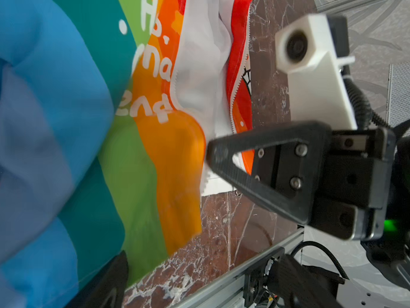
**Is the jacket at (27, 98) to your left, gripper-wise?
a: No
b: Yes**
b

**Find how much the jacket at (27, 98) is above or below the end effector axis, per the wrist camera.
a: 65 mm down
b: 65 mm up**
b

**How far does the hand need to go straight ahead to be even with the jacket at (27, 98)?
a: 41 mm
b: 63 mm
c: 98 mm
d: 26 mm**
a

